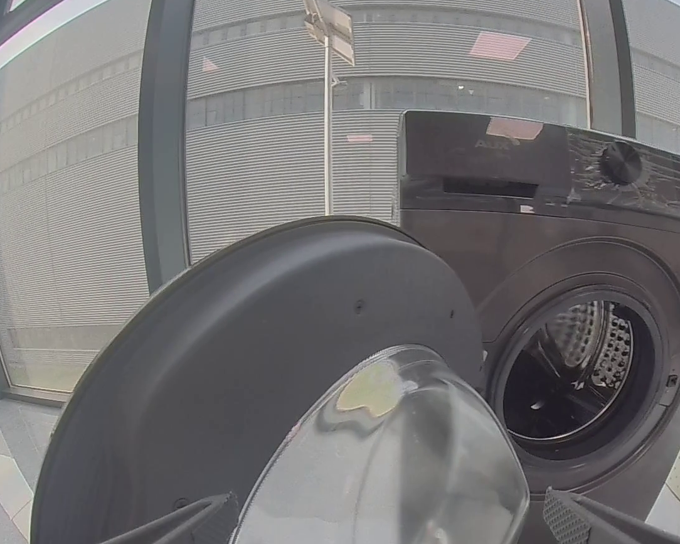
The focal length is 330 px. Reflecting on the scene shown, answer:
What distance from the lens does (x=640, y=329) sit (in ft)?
1.312

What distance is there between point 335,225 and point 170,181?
108.4 centimetres

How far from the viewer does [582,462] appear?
40.7cm

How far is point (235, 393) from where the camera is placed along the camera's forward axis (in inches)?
5.08

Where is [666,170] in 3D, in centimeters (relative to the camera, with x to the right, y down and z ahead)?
(46.3, -17.6, 33.4)

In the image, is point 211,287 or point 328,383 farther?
point 328,383

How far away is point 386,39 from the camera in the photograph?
0.980 meters

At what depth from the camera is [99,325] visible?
112.8 cm

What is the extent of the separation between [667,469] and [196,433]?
828 mm

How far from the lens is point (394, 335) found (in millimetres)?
214

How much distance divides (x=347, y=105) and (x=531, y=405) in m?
1.031

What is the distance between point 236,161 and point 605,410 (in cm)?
124.3

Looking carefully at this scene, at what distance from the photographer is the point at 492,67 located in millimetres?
938

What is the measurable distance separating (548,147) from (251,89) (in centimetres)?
101.6

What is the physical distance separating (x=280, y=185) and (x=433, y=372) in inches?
38.11

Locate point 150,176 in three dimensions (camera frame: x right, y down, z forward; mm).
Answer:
(-603, -321, 984)

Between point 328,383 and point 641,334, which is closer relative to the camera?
point 328,383

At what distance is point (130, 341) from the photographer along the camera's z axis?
112mm

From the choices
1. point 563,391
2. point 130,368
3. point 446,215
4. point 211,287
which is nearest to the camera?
point 130,368

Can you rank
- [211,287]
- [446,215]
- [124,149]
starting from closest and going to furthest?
[211,287] → [446,215] → [124,149]

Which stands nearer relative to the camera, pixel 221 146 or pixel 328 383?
pixel 328 383

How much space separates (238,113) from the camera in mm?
1081

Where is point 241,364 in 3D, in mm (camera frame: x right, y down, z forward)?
(-42, 37, 132)
